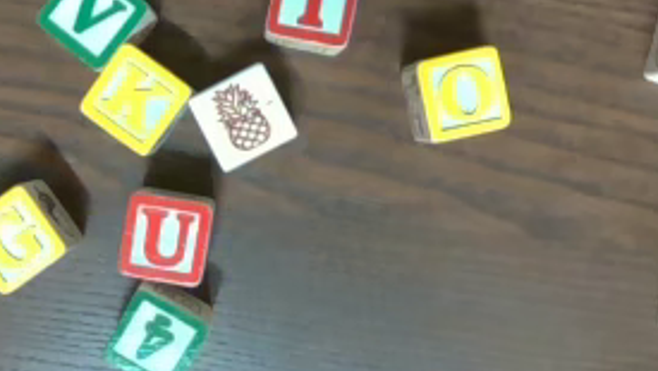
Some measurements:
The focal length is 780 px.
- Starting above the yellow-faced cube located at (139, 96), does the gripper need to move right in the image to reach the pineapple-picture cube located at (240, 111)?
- yes
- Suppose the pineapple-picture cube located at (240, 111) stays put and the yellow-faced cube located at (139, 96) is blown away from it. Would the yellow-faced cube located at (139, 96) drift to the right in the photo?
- no
